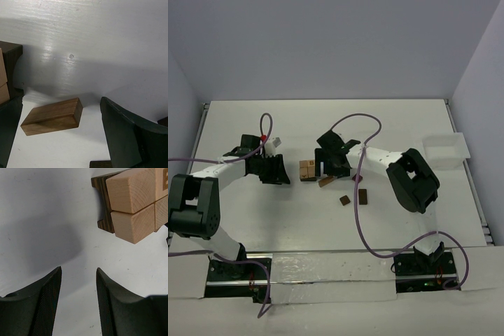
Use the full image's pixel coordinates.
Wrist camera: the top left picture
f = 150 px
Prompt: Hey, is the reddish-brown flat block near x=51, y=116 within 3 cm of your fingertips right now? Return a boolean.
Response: True

